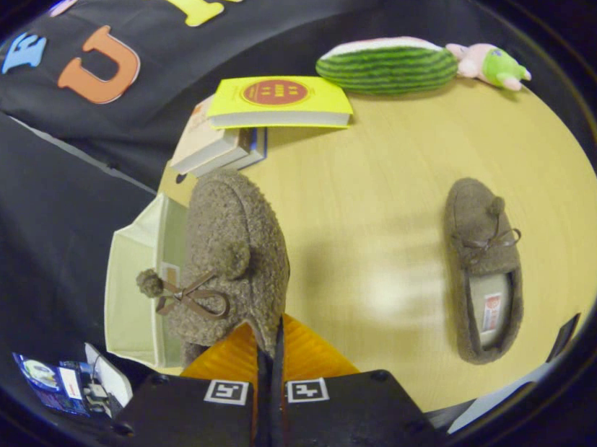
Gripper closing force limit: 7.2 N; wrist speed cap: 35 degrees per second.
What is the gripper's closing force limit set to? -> 7.2 N
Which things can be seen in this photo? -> A pair of slippers, some books, a watermelon-patterned plush, a pink and green toy, a pale open box, colourful letters and a gripper on or around a wooden table.
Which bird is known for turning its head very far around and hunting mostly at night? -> The owl
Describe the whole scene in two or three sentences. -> A gripper with orange fingers holds a fuzzy slipper above a light wooden table, next to a pale open box. The matching slipper rests on the table, with books and soft toys towards the far side. Dark fabric with colourful letters on it lies beyond the table.
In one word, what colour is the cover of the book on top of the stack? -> Yellow
At what distance from the camera does the point near (375, 197) appear? -> 0.332 m
